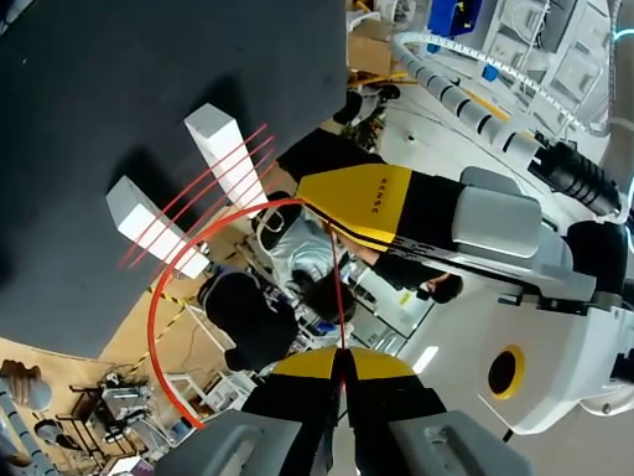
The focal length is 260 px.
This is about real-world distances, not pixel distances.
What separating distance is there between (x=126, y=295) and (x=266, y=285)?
7.278ft

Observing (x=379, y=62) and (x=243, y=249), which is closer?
(x=379, y=62)

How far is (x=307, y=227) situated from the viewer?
1429 mm

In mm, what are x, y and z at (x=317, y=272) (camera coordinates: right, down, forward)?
(2, 190, 1455)

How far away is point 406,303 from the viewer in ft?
18.669

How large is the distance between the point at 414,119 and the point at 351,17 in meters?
1.460

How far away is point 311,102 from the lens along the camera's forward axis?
68.2 cm

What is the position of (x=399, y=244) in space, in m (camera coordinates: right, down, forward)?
(0.033, 0.003, 0.102)

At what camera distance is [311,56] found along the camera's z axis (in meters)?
0.552

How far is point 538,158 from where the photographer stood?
5.3cm

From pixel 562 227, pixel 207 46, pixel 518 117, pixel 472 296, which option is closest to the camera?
pixel 207 46

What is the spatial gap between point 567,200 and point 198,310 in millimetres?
3674

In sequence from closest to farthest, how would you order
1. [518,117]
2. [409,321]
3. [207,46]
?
[207,46] < [518,117] < [409,321]

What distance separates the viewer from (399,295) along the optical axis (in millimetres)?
5790

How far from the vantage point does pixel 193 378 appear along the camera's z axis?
3.143 meters

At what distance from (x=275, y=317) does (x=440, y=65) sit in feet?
6.862

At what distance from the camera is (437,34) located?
113.8 centimetres

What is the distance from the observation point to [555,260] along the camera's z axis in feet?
0.217

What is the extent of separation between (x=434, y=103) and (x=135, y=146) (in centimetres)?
245.3

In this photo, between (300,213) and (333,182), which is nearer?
(333,182)

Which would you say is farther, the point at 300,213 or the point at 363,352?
the point at 300,213

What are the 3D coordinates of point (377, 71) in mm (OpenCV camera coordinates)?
(343, -1022, 1334)

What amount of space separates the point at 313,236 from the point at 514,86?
1.466m
